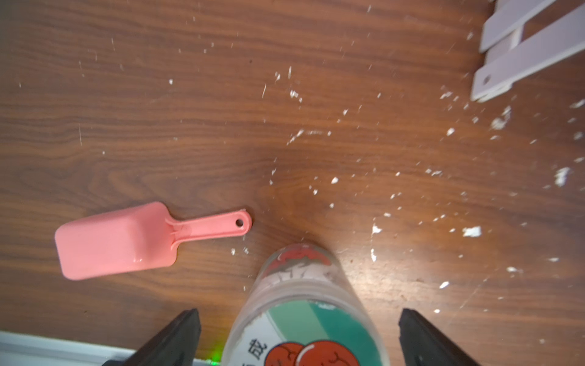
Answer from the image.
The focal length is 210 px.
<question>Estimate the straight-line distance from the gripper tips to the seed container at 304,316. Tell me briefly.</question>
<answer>The seed container at 304,316 lies roughly 0.3in from the fingertips.</answer>
